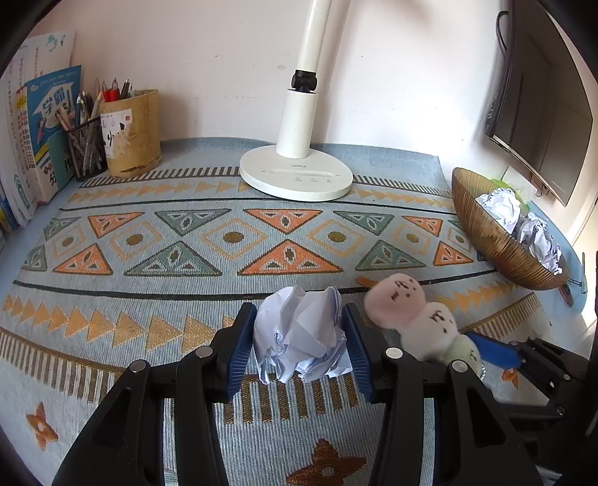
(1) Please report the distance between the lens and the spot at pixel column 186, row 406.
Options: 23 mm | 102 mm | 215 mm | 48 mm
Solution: 48 mm
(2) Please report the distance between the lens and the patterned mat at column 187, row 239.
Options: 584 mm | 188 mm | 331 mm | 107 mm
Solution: 188 mm
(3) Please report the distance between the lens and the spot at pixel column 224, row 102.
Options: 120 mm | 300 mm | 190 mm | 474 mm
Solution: 300 mm
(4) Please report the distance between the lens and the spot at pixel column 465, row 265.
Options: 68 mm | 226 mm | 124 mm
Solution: 226 mm
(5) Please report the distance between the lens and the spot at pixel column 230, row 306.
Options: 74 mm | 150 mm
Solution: 150 mm
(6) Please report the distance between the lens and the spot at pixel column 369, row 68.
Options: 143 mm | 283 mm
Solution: 283 mm
